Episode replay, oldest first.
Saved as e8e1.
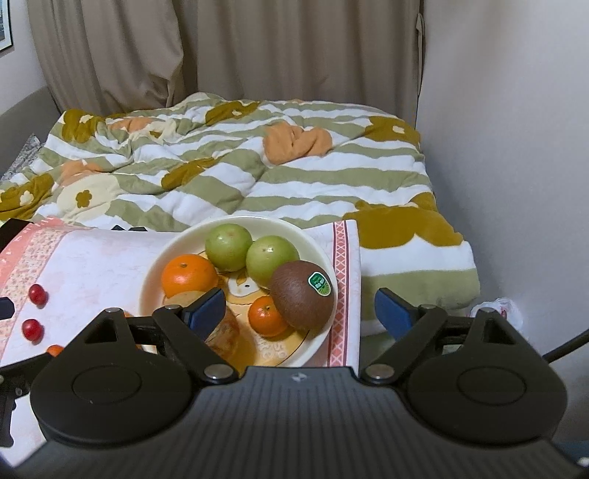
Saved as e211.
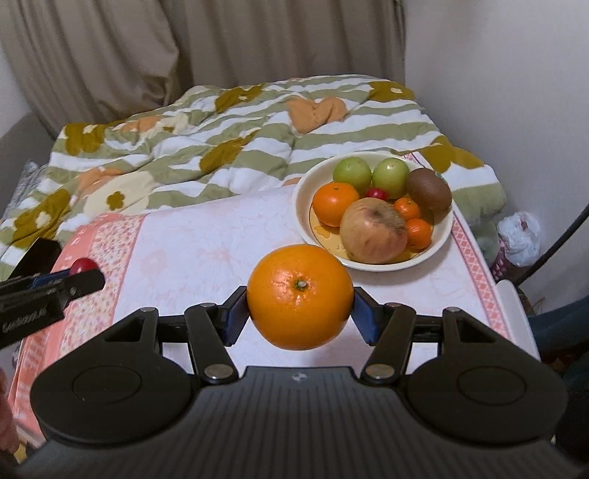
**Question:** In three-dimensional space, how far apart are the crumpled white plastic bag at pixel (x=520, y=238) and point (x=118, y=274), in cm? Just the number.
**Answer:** 92.0

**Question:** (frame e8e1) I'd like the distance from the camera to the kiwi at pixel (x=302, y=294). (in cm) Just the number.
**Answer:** 21.3

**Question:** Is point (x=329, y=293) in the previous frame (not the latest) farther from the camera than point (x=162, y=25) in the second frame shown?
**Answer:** no

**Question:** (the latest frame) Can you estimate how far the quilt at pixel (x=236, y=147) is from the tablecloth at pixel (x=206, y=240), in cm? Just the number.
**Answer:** 49.8

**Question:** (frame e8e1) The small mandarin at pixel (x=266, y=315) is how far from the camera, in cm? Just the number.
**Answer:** 23.0

